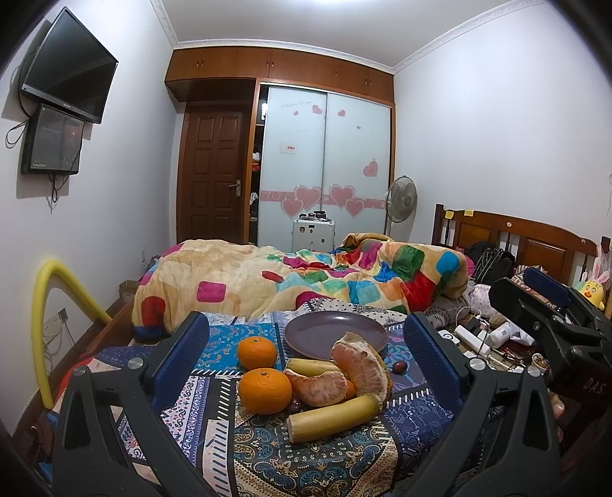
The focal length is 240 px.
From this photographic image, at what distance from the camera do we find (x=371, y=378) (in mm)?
259

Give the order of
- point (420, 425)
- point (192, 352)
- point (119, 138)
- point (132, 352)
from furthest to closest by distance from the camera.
1. point (119, 138)
2. point (132, 352)
3. point (420, 425)
4. point (192, 352)

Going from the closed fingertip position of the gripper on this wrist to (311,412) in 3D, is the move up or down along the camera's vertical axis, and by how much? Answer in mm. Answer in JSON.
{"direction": "down", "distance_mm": 149}

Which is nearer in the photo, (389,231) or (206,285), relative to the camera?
(206,285)

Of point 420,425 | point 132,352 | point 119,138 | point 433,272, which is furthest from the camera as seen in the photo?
point 119,138

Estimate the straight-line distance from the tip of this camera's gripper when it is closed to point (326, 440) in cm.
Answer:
19.5

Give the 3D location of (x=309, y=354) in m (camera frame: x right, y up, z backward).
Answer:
(0.004, -0.176, -0.355)

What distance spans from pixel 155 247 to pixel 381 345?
253.3 centimetres

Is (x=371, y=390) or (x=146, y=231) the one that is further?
(x=146, y=231)

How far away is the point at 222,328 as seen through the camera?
0.437 meters

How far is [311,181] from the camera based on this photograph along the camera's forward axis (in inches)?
89.82

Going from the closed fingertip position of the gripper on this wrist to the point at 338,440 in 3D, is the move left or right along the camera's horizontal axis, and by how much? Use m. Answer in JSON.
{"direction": "right", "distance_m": 0.036}

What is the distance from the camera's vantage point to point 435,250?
0.825 metres

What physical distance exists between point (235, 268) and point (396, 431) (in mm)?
793

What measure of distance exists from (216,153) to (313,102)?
4.261ft

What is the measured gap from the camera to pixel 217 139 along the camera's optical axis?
8.223ft

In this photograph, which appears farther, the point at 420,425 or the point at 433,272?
the point at 433,272

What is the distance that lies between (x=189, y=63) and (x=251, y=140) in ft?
3.988

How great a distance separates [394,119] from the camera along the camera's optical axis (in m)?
2.280

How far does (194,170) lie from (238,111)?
909 mm

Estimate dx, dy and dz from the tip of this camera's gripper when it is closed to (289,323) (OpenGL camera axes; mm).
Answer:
(-34, -120, -327)

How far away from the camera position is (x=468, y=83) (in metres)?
1.181

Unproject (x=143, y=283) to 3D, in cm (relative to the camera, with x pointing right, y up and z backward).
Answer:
(-58.0, -13.2, -68.0)

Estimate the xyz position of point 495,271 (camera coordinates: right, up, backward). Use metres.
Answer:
(0.990, -0.129, -0.940)

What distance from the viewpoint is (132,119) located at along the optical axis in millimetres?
1289

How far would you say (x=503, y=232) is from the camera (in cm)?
112.6

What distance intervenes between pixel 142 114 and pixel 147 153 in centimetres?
41.2
